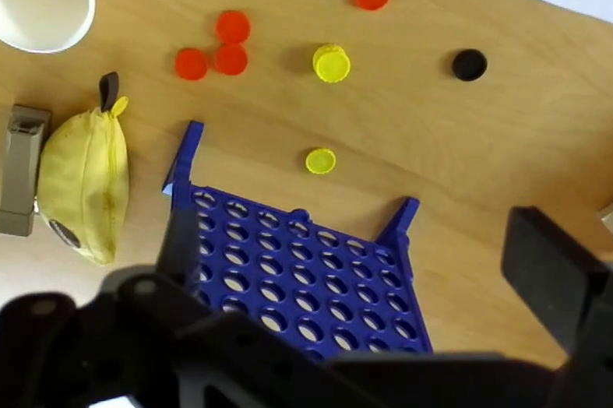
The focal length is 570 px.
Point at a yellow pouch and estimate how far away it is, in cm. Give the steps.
Pixel: (83, 180)
Endpoints: (40, 168), (128, 168)
Size in pixels = 128 - 40 = 88 px
Real size ≈ 8.8 cm
Depth = focal length * real size / size in pixels = 570 * 8.8 / 88 = 57.0 cm
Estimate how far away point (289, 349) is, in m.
0.089
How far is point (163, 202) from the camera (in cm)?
65.9
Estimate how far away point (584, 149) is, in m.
0.612
